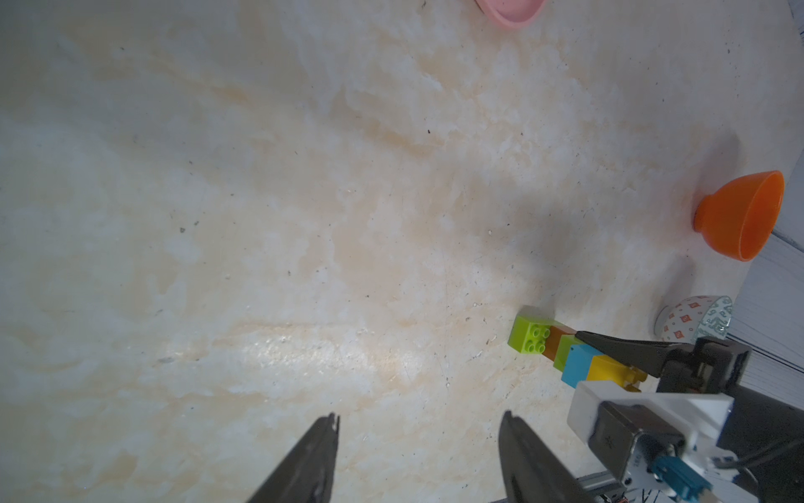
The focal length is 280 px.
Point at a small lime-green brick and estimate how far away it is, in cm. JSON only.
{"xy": [532, 329], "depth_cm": 28.1}
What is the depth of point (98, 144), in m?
0.135
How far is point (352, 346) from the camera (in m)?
0.220
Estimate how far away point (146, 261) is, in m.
0.154
